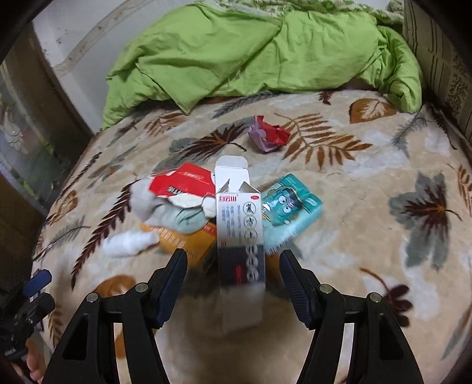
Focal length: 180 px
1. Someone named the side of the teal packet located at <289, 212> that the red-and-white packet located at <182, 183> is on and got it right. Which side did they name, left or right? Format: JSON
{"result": "left"}
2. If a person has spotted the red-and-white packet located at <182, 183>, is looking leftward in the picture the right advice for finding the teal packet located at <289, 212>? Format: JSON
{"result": "no"}
